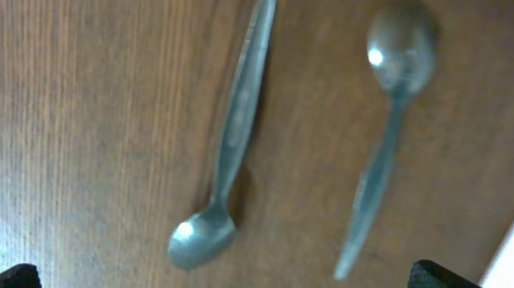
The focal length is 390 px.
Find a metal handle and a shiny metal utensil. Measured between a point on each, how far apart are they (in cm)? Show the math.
Metal handle: at (246, 85), depth ≈ 16.2 cm
Shiny metal utensil: at (204, 235), depth ≈ 17.2 cm
Offset in the image plane ≈ 6.7 cm
Depth offset = 17.2 - 16.2 = 1.0 cm
Distance = √(offset in the image plane² + depth offset²) = √(6.7² + 1.0²) = 6.8 cm
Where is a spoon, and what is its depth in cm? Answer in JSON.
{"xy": [401, 39], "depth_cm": 16.6}
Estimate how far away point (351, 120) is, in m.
0.18
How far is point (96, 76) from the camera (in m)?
0.16
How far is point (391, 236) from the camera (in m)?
0.20
